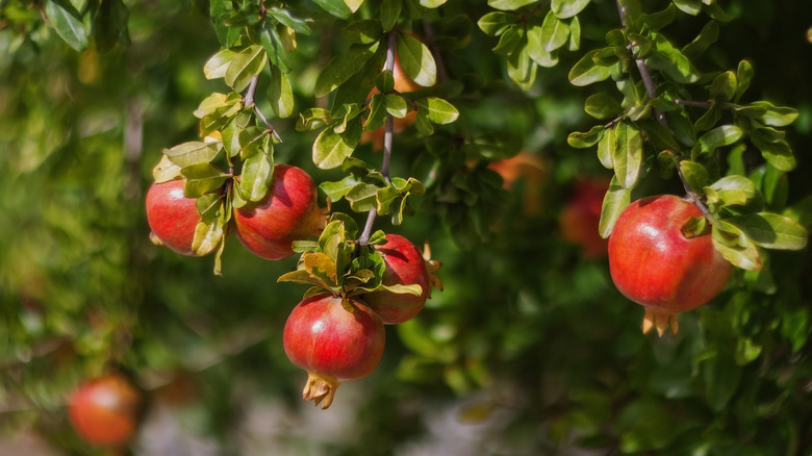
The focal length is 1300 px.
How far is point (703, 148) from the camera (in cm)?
90.0
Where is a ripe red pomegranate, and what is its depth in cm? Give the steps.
Position in the image: (664, 260)
Opposite edges: (638, 200), (678, 329)
Span in pixels = sqrt((678 - 638)**2 + (329 - 200)**2) = 135 px
Real span ~ 9.1 cm
Distance = focal length * real span / span in pixels = 1300 * 9.1 / 135 = 87.6 cm
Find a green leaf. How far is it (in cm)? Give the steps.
Position in the image: (771, 230)
Opposite edges: (725, 219), (806, 239)
Span in pixels = sqrt((806 - 725)**2 + (239 - 219)**2) = 83 px
Real span ~ 5.5 cm
Distance = focal length * real span / span in pixels = 1300 * 5.5 / 83 = 86.1 cm
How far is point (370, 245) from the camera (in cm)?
89.0
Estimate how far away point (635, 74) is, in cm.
93.0
